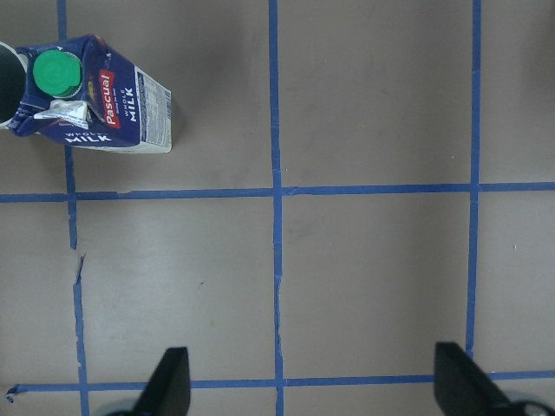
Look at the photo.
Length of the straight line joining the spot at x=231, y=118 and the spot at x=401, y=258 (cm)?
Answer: 26.5
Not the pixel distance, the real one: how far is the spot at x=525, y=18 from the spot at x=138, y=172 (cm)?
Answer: 48.9
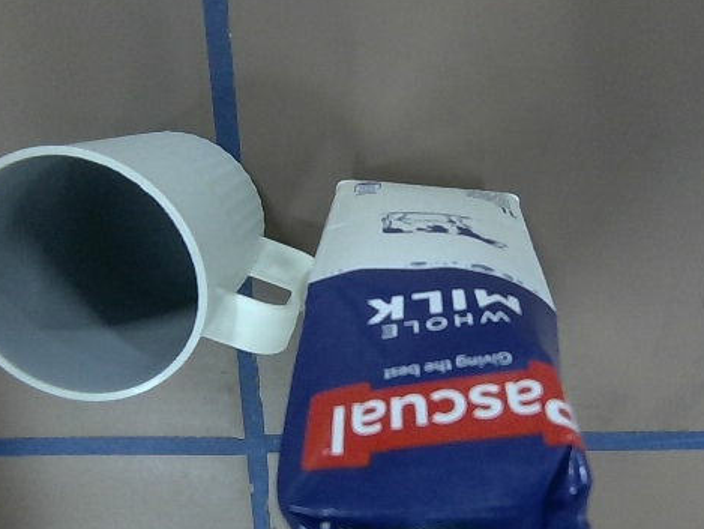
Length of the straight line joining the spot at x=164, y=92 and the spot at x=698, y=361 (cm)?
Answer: 26.3
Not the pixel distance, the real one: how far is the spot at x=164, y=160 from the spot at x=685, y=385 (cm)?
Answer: 24.5
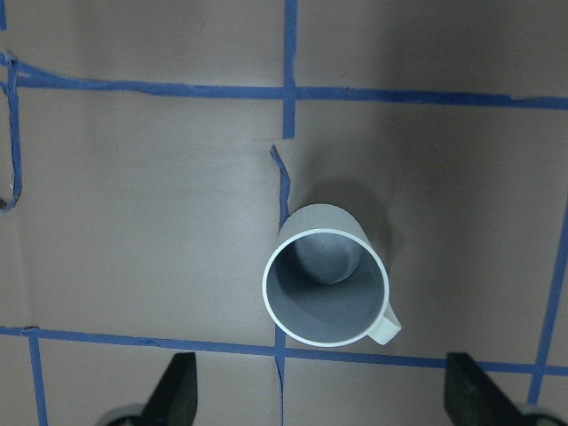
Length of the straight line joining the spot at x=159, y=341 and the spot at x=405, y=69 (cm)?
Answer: 32.2
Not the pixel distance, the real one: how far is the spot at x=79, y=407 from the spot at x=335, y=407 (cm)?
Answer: 25.6
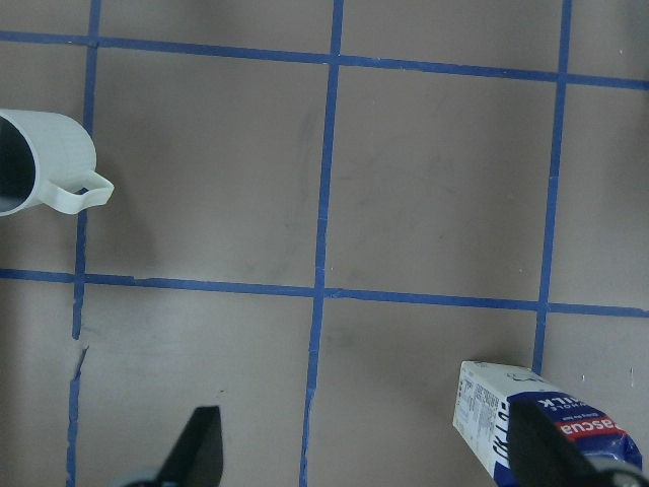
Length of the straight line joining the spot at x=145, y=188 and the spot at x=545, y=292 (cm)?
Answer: 43.0
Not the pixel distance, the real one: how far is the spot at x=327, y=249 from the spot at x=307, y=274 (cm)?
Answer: 3.3
